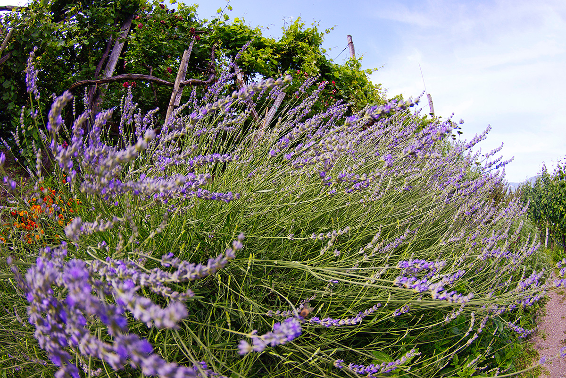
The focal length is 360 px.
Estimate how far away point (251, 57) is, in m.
4.183
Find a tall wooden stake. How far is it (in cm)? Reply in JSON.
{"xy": [111, 65], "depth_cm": 381.8}
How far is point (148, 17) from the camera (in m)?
3.919
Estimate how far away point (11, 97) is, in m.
3.297
